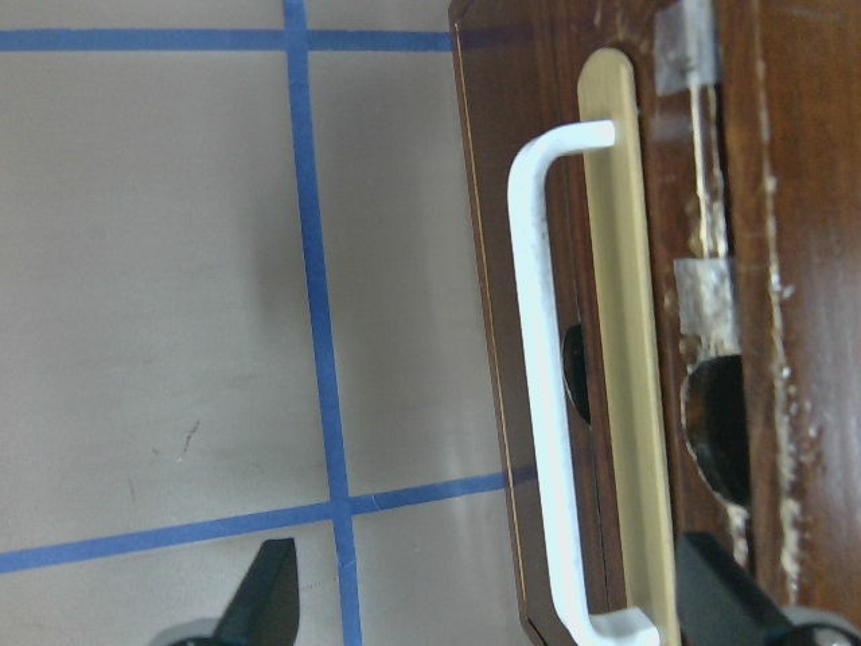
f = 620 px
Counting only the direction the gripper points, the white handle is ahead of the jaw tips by 3.7 cm.
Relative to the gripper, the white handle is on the right.
